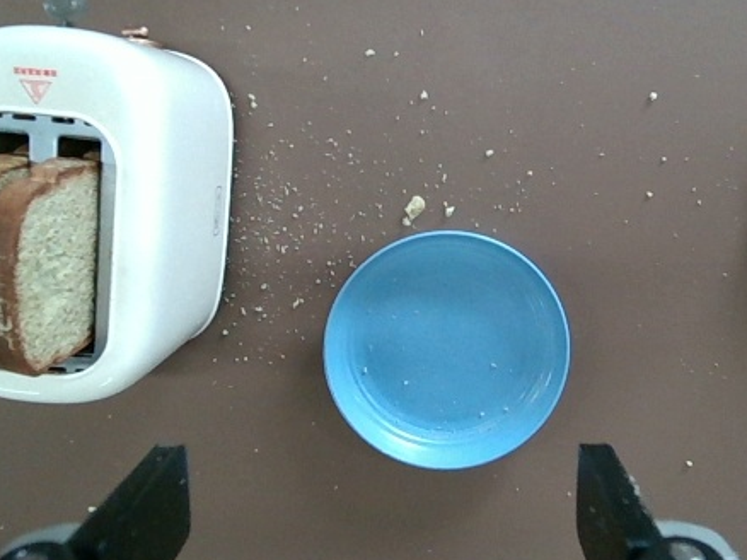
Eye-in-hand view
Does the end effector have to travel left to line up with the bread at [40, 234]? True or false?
true
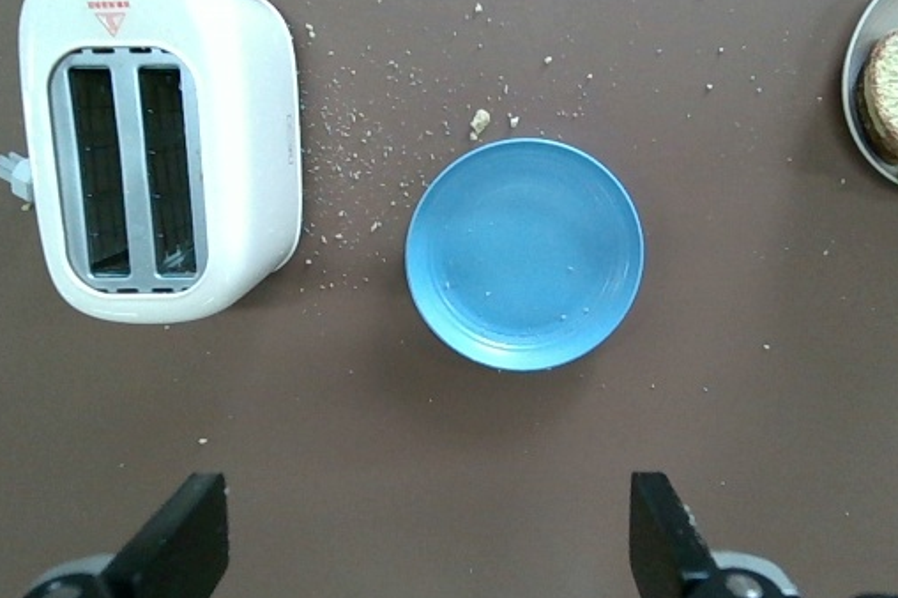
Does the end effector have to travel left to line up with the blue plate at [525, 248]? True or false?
false
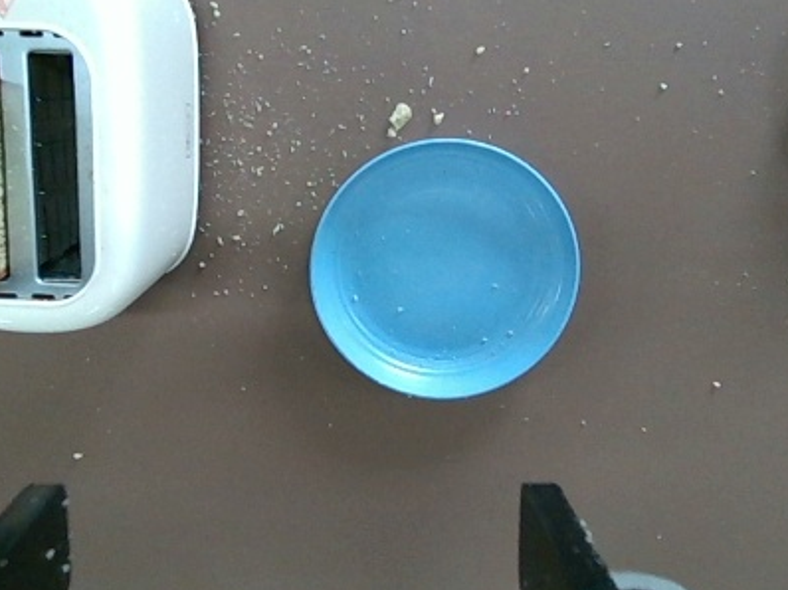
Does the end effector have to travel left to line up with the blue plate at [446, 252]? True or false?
false
